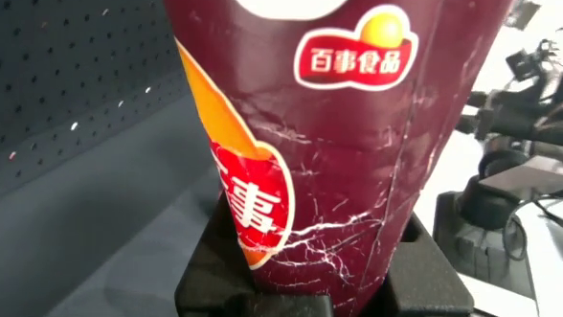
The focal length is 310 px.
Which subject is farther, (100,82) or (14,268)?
(100,82)

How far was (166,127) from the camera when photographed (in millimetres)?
480

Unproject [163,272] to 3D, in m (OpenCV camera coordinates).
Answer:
(-0.115, 0.111, 0.300)

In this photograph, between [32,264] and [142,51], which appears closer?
[32,264]

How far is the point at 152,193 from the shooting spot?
37.5 centimetres

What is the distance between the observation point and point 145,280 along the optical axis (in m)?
0.291

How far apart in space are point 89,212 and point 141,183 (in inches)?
2.63

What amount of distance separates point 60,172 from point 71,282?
153mm

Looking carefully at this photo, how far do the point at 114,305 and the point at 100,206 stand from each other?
0.390 feet

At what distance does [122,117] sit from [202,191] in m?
0.173

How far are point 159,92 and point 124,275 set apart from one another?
0.305 metres

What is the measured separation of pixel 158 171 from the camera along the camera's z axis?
1.333 feet

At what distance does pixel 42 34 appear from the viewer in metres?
0.315

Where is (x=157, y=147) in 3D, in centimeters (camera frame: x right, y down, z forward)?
(-17.5, -1.5, 44.1)

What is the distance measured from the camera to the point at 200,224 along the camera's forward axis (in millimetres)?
355

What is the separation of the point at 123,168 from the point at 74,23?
0.172 m

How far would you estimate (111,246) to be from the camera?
12.12 inches

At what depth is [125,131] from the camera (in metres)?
0.457

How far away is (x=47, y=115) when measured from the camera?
353 mm

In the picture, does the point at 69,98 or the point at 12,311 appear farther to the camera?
the point at 69,98

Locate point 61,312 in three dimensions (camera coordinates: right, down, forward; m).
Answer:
(-0.183, 0.128, 0.254)
